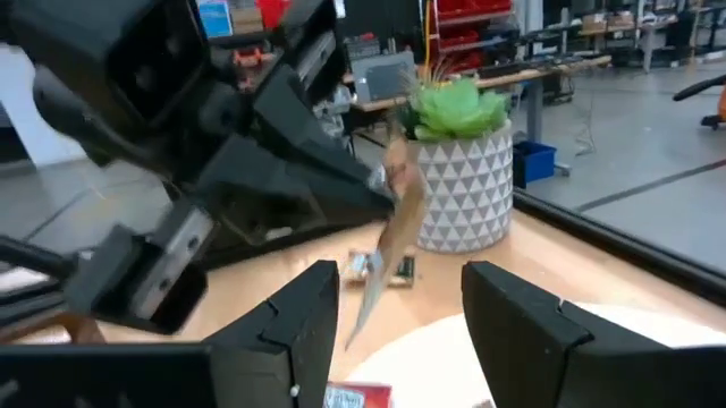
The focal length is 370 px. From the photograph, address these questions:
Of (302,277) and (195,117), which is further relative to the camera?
(195,117)

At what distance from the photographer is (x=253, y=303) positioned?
1.241 ft

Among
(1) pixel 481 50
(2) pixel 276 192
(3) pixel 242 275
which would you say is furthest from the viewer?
(1) pixel 481 50

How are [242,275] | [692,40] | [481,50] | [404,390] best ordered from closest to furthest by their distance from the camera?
[404,390]
[242,275]
[481,50]
[692,40]

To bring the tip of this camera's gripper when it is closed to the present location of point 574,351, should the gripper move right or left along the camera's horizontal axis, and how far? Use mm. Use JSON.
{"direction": "right", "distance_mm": 22}

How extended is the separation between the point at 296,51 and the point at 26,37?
0.361 feet

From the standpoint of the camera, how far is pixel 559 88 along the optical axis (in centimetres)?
413.4

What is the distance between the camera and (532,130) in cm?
288.1

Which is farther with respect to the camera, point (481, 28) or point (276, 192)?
point (481, 28)

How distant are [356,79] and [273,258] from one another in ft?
5.683

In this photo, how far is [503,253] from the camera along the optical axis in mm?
388

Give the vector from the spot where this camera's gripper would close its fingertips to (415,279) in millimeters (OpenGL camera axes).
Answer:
(41, -55, -261)

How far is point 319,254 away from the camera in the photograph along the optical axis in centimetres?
45.0

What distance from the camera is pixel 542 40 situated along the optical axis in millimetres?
4152

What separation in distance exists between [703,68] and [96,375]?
220.82 inches

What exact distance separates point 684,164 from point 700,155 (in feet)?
0.685

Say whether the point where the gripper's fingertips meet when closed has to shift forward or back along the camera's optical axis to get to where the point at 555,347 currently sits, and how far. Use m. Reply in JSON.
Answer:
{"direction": "back", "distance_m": 0.048}

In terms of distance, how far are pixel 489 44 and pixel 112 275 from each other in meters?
4.162

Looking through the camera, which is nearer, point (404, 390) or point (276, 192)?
point (276, 192)

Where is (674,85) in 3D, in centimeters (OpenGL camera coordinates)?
(345.9, 135.1, -403.8)

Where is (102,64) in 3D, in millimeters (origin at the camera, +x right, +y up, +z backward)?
(-88, 48, -122)

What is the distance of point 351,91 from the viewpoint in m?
2.058

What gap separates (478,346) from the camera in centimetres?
9.2

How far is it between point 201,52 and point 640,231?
2216 mm

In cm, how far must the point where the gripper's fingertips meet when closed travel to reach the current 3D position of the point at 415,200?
2.5

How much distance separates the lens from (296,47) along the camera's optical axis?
19.5 centimetres

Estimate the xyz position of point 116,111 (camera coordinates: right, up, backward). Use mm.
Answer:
(-98, 37, -142)
